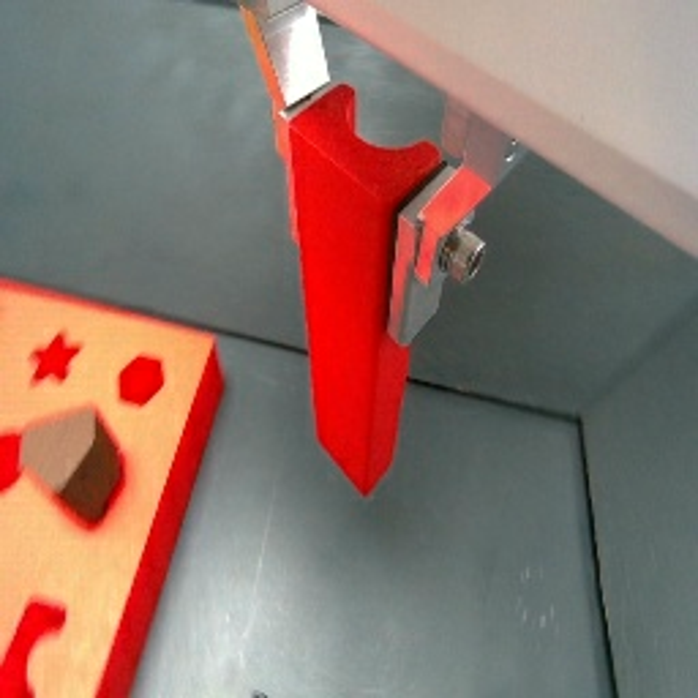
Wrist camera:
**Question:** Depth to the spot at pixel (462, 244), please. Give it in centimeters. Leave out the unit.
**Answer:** 11.2

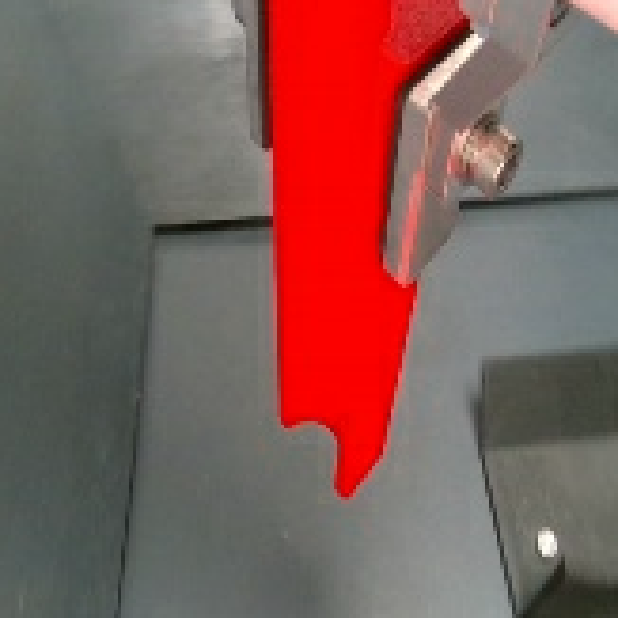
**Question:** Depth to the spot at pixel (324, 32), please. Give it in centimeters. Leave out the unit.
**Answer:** 13.4

